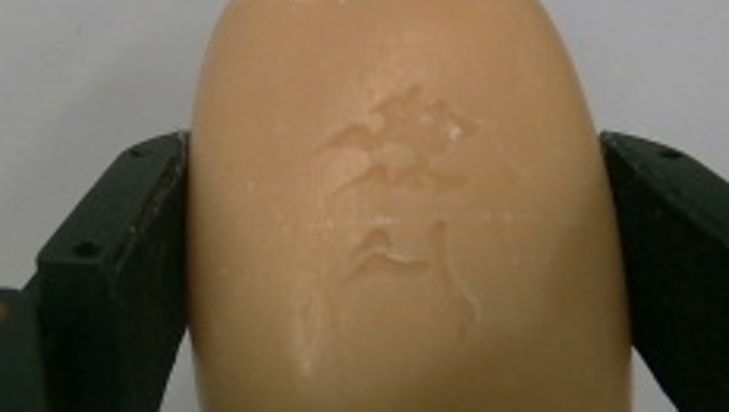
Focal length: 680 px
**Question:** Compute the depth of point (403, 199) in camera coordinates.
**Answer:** 7.8cm

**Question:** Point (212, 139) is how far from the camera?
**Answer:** 8.5cm

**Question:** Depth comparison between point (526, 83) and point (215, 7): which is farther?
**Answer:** point (215, 7)

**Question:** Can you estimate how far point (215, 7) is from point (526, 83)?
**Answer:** 11.6cm

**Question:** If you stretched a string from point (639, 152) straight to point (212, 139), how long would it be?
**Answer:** 5.6cm

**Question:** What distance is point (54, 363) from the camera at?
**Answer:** 6.5cm

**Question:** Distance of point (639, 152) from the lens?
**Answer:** 9.2cm

